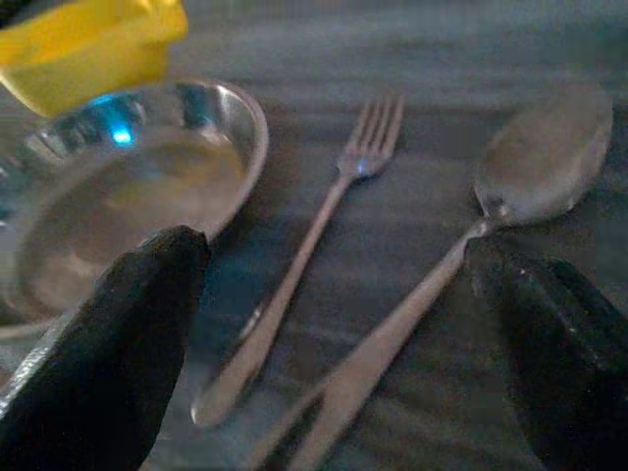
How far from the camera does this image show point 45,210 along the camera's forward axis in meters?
0.21

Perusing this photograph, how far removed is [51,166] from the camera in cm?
21.5

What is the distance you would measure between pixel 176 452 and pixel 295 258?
74mm

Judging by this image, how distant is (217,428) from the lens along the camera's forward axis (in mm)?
118

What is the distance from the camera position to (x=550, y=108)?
0.574 feet

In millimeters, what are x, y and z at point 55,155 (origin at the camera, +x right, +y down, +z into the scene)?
(-141, -39, 216)

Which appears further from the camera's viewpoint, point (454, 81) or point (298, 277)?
point (454, 81)

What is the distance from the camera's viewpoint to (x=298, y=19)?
308 millimetres

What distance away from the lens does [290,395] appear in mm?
120

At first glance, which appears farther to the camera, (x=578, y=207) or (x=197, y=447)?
(x=578, y=207)

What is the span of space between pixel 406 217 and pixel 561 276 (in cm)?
8.4

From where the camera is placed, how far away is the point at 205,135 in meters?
0.21

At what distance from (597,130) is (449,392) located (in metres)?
0.12

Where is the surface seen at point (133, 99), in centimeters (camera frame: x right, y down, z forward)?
(-9.8, -7.0, 21.6)

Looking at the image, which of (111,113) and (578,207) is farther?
(111,113)

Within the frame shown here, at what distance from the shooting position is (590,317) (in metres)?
0.06

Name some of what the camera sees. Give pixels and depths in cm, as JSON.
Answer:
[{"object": "spoon", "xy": [530, 166], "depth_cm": 15.5}, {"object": "fork", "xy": [364, 163], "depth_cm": 17.8}]

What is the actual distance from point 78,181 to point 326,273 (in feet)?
0.51
